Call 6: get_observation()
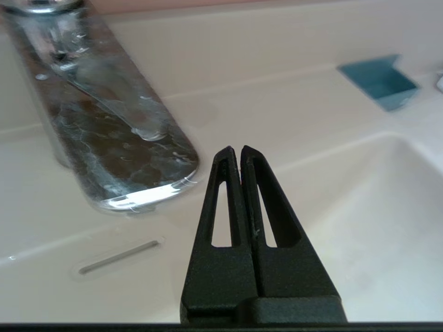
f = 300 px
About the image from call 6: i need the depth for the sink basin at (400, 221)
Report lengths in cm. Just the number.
29.9

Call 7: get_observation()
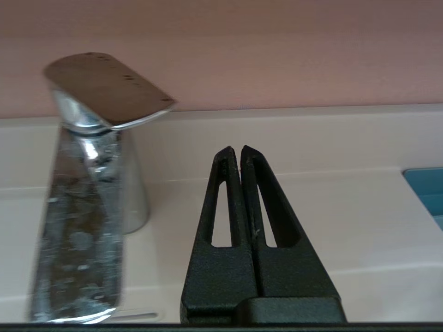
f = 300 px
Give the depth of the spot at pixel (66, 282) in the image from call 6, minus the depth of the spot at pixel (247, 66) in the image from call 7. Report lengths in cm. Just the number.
-4.7

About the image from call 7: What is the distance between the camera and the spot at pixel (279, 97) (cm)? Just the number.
30.1

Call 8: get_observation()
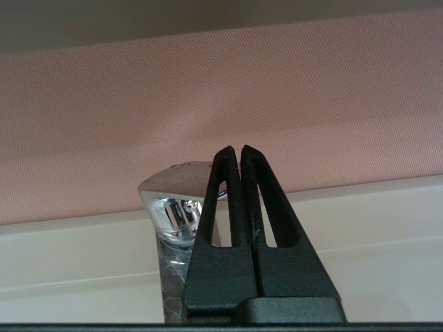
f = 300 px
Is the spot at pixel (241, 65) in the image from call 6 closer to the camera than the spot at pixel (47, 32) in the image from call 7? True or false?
False.

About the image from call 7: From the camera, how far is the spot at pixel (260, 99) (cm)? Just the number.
29.9

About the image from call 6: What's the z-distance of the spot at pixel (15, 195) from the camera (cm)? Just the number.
22.3

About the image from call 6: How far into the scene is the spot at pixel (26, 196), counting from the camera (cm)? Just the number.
22.3

